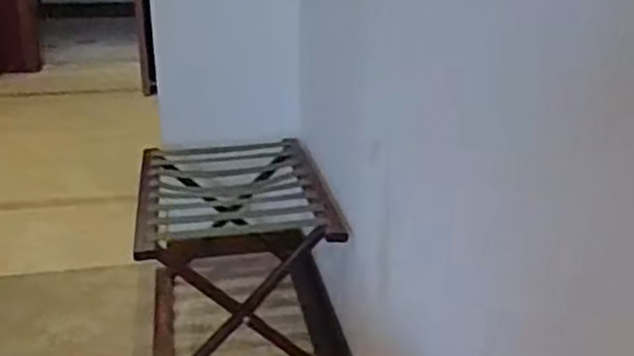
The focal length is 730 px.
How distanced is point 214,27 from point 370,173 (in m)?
0.85

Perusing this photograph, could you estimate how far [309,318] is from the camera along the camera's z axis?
2.04 metres

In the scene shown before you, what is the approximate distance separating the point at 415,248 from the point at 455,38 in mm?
376

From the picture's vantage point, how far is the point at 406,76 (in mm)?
1311

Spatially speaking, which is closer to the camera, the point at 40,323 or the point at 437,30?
the point at 437,30

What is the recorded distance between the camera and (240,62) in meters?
2.12

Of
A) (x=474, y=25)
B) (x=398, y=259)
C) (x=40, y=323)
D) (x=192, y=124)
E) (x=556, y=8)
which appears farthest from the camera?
(x=192, y=124)

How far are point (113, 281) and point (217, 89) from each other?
64.0 centimetres

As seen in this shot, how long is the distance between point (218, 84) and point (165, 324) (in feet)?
2.29

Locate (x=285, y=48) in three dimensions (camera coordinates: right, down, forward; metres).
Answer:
(-0.091, -0.374, 2.133)

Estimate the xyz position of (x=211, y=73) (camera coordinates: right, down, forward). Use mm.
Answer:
(-302, -298, 2112)

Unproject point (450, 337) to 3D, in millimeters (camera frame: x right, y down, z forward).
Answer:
(224, 266, 1205)

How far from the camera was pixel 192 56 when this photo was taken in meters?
2.09

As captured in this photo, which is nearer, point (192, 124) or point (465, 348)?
point (465, 348)

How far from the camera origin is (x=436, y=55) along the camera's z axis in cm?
126.2

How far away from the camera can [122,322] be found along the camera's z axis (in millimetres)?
2031

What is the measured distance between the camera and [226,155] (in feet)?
7.14

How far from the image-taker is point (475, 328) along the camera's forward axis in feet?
3.83

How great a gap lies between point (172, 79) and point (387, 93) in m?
0.93

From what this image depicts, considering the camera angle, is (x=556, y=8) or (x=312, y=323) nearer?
(x=556, y=8)

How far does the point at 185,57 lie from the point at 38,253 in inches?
39.31

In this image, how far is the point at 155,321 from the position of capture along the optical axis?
6.606 feet

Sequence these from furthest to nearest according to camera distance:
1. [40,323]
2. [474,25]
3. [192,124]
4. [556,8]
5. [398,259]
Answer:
[192,124] > [40,323] > [398,259] > [474,25] > [556,8]
